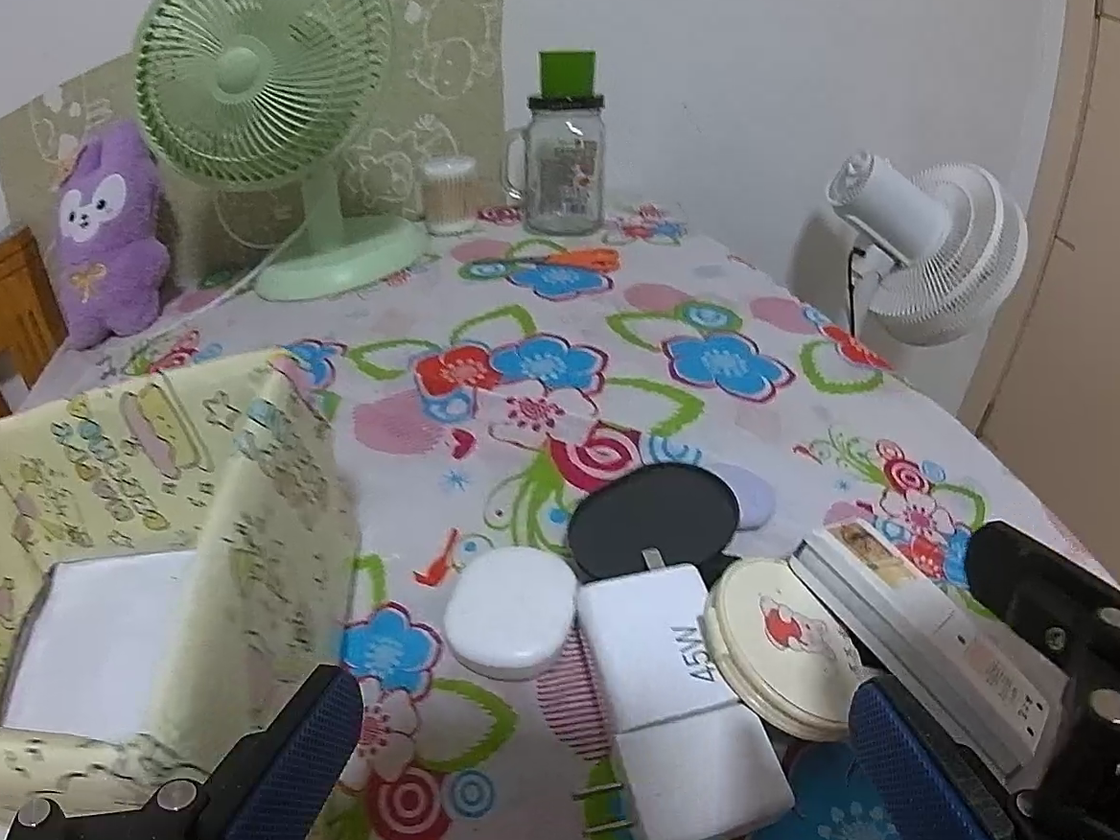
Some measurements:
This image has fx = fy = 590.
Horizontal move in the image needed to bring the black round disc to the purple plush toy: left.
the depth move for the purple plush toy to reach the yellow printed fabric box @ x=214, y=457, relative to the camera, is closer
Measured along the camera's axes, the move that sends the yellow printed fabric box @ x=214, y=457 to where the black round disc @ x=672, y=509 is comes to 18.2 cm right, 2.1 cm down and 4.5 cm forward.
Sliding the purple plush toy over to the black round disc would move it in the image in this vertical direction: down.
